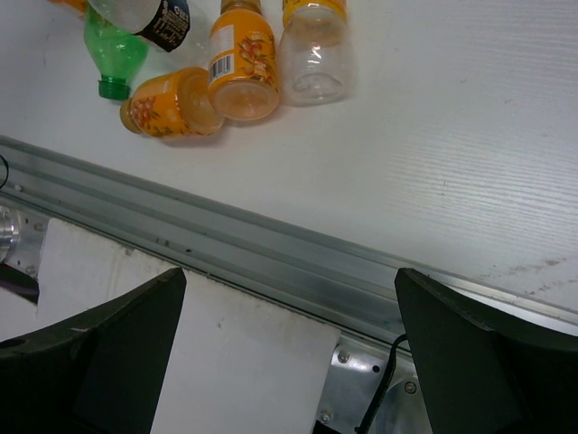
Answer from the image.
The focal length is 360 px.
From the tips of the fingers, how far forward along the approach axis is the slim green bottle at (117, 51), in inches? Leave out the unit. 12.3
For alignment with the black label at (167, 29), would you move the gripper left or right? left
In this image, is the orange bottle at (244, 92) less than 4.4 inches from the tips of the fingers? no
From the wrist camera, does the slim green bottle at (117, 51) show up left or right of the gripper? left
Determine the axial distance between the fingertips and the black label at (167, 29). Measure in inches. Leave out the unit. 10.2
